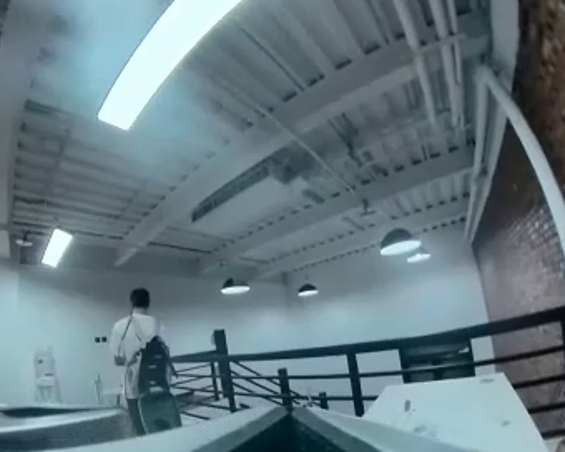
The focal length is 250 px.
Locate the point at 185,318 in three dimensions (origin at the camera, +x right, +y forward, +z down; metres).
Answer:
(-2.059, 4.799, 1.858)

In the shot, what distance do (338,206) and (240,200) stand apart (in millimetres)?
1584

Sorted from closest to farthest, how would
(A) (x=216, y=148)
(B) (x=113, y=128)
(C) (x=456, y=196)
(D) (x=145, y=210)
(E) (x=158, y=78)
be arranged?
(E) (x=158, y=78), (B) (x=113, y=128), (A) (x=216, y=148), (D) (x=145, y=210), (C) (x=456, y=196)

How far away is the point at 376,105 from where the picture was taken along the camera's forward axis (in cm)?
231.2

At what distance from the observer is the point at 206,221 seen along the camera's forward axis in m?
3.313

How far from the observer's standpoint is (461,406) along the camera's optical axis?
0.653 m

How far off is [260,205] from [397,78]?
6.530 ft

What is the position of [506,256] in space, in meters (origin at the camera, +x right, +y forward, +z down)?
(2.937, 2.621, 0.259)

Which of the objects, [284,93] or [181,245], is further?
[181,245]

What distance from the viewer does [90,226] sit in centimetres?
334.4

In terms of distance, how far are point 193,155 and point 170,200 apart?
0.770 m

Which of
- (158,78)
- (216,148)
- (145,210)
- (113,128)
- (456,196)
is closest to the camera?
(158,78)

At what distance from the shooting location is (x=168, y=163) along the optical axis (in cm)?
262.6

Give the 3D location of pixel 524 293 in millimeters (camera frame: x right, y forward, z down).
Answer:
(2709, 2050, 604)

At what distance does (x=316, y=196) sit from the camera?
12.741 ft

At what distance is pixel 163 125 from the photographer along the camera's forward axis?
7.058ft

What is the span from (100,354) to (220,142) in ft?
12.964

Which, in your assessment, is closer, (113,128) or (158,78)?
(158,78)

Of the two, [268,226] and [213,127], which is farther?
[268,226]

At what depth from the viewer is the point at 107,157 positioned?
2277mm

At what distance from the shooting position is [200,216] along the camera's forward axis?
3.242m

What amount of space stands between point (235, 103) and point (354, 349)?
220.6 centimetres

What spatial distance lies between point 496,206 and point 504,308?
1813 mm
